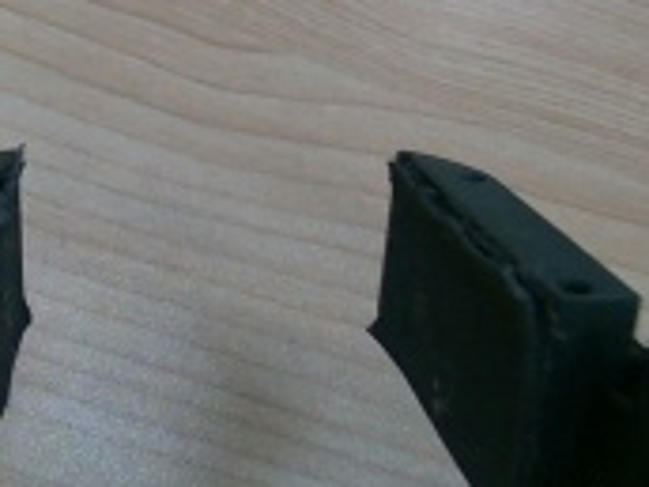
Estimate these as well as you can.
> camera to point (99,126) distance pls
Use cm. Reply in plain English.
The range from the camera to point (99,126) is 14 centimetres.
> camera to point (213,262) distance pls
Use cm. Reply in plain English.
The range from the camera to point (213,262) is 14 centimetres.
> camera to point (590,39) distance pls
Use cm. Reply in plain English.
The range from the camera to point (590,39) is 19 centimetres.
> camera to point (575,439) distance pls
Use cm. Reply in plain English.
The range from the camera to point (575,439) is 8 centimetres.
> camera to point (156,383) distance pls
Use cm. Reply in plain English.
The range from the camera to point (156,383) is 12 centimetres.
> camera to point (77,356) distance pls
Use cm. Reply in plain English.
The range from the camera to point (77,356) is 12 centimetres.
